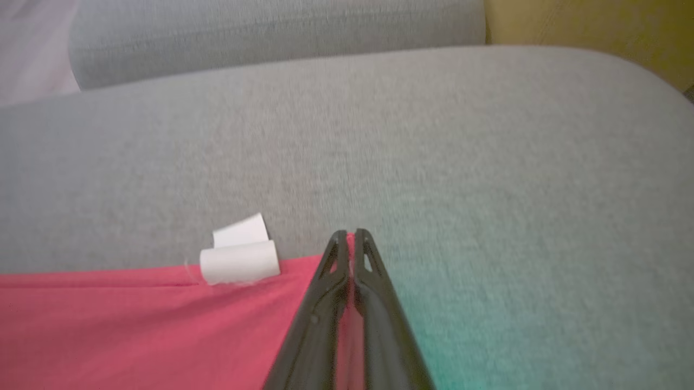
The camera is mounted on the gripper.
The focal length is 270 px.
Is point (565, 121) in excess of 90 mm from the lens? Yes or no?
Yes.

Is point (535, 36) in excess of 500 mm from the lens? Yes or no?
No.

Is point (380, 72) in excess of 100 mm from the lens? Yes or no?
Yes.

